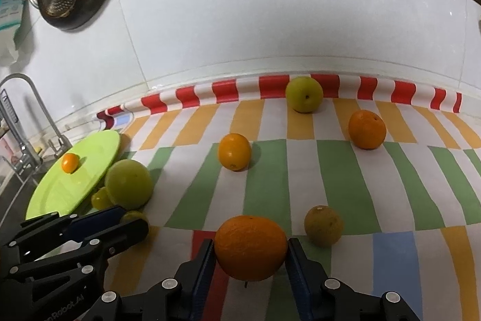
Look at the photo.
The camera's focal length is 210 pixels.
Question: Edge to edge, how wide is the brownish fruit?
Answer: approx. 1.0 inches

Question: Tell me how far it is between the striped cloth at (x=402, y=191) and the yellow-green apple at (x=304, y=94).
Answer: approx. 6.2 inches

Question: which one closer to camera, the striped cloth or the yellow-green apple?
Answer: the striped cloth

